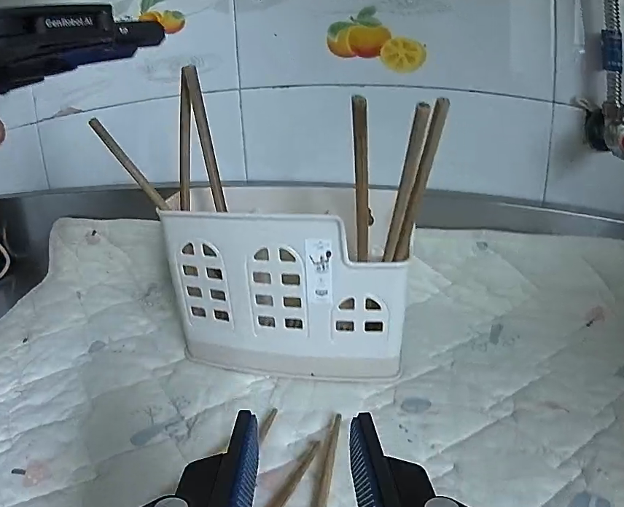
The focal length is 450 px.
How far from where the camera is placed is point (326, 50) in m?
0.435

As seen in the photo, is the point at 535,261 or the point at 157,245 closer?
the point at 535,261

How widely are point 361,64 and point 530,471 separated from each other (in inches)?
15.62

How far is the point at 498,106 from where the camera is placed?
0.413 m

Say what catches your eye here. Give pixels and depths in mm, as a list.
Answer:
- quilted mat (520, 401): 321 mm
- white holder (294, 299): 337 mm

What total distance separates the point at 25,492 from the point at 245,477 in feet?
0.893

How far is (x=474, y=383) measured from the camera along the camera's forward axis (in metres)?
0.346

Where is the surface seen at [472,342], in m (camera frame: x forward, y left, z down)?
(0.398, -0.151, 0.081)

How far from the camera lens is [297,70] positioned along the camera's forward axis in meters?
0.451

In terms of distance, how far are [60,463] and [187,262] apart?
0.188 meters

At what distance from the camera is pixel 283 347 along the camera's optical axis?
0.358m

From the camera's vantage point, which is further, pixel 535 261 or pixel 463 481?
pixel 535 261

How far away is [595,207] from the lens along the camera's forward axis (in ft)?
1.375

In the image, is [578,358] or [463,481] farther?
[578,358]

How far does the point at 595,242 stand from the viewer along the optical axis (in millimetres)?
402

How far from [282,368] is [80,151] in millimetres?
429

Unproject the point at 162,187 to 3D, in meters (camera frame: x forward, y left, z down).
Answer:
(0.522, 0.179, -0.083)

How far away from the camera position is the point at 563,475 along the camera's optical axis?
0.247 m
